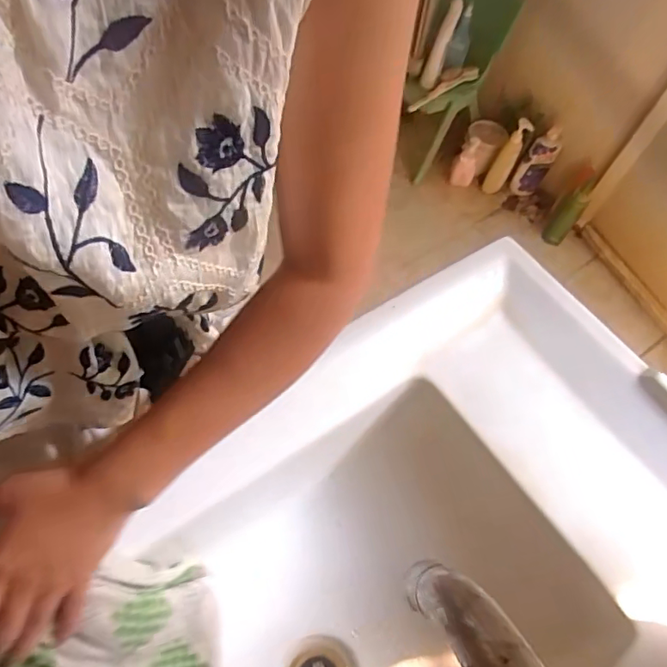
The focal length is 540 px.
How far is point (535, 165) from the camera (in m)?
1.62
